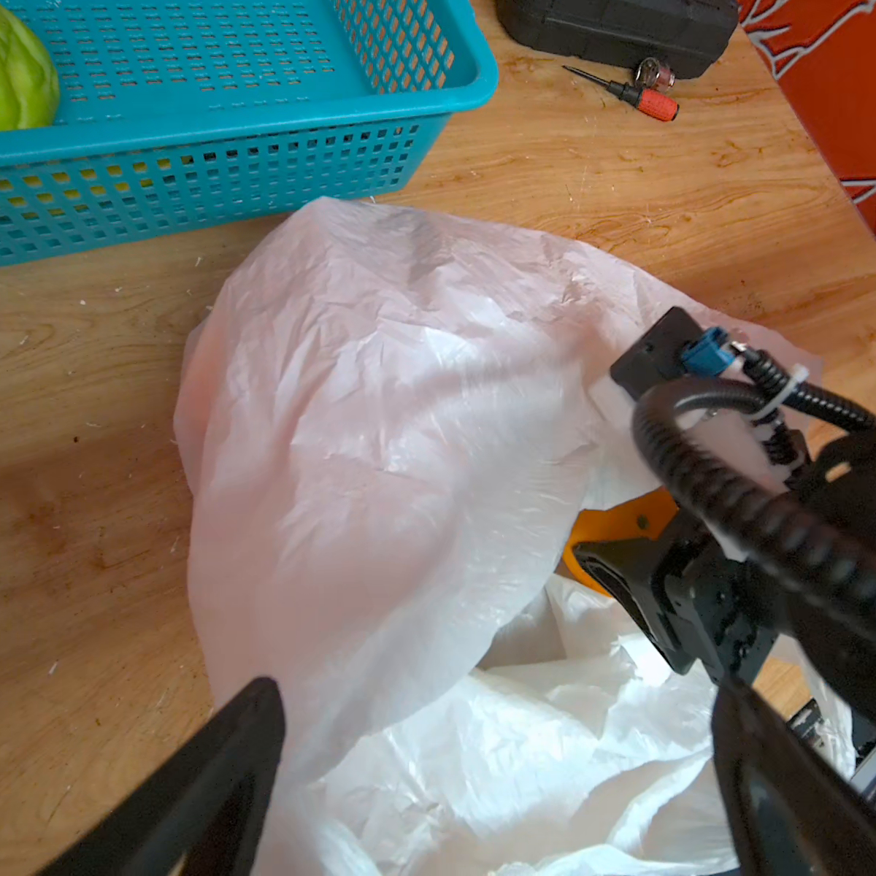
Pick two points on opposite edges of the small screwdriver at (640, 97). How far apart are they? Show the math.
True size: about 10.2 cm
Edge pixels: (583, 71), (676, 114)
Size in pixels = sqrt((676 - 583)^2 + (114 - 71)^2) = 102 px
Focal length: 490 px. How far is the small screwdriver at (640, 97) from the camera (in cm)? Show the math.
Depth = focal length * true size / size in pixels = 490 * 10.2 / 102 = 49.0 cm
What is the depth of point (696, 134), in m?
0.52
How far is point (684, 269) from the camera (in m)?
0.45
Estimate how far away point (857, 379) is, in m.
0.48
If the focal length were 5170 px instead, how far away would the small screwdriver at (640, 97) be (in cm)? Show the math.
Depth = focal length * true size / size in pixels = 5170 * 10.2 / 102 = 517.0 cm
